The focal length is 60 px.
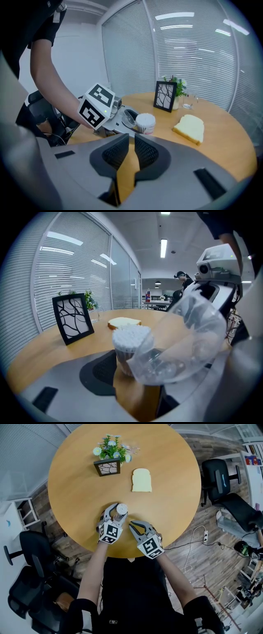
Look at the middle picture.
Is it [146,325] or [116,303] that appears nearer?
[146,325]

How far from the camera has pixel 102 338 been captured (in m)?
0.185

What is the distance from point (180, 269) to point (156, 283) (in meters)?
1.889

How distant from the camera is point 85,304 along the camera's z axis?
18.9cm

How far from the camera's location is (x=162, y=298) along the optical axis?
6.907 feet

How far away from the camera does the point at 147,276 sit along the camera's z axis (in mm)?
3425

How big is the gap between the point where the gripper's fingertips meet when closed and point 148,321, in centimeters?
22.8

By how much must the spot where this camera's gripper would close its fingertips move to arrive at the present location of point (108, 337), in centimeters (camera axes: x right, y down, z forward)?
(-8.8, 1.3, 8.4)

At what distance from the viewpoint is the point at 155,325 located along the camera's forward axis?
27.5cm

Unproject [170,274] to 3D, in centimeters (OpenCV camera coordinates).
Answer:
(234.6, -266.2, 300.6)

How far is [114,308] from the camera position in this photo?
4.050 ft

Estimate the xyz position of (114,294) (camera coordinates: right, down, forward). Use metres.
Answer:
(-0.364, -0.469, 1.195)

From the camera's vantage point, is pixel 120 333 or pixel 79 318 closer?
pixel 120 333

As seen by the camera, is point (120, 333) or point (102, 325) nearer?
point (120, 333)

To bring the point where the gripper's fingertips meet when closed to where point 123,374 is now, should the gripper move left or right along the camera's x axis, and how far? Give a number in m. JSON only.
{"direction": "left", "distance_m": 0.025}

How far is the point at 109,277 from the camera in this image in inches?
38.21

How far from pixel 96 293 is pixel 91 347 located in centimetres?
86.2

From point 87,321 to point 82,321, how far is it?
0.018m

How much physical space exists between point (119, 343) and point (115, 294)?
129.7 cm

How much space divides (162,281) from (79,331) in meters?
4.665

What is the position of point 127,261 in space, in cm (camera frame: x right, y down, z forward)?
(-15.4, -184.0, 162.5)

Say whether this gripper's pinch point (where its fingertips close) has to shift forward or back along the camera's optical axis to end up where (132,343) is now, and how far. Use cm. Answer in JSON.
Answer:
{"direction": "back", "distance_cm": 3.2}

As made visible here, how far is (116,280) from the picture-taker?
47.61 inches

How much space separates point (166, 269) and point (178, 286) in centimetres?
137.1

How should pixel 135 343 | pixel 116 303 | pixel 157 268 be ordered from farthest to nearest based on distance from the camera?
pixel 157 268
pixel 116 303
pixel 135 343

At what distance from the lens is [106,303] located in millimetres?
982

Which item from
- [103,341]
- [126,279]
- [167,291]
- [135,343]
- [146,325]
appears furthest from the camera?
[167,291]
